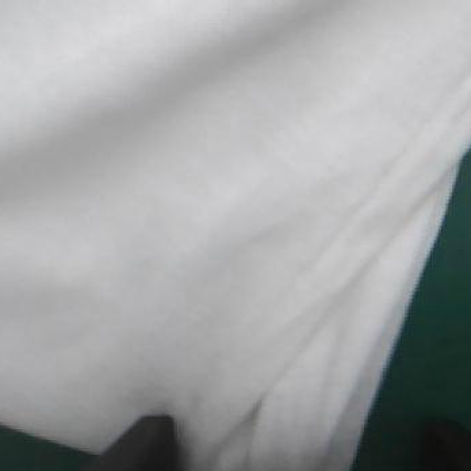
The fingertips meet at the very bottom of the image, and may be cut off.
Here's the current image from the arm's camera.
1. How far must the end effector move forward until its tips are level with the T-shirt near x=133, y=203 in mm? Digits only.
8
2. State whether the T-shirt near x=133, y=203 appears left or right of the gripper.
left
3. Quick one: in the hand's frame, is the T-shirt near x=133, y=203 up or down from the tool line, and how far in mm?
up 48
